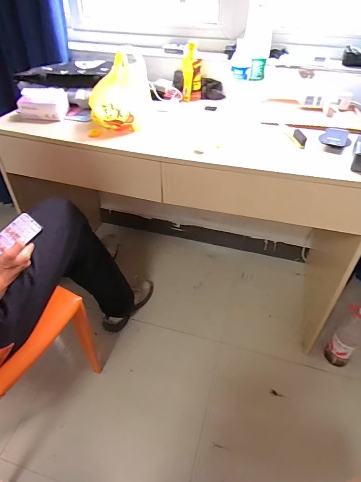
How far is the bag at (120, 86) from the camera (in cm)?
97.5
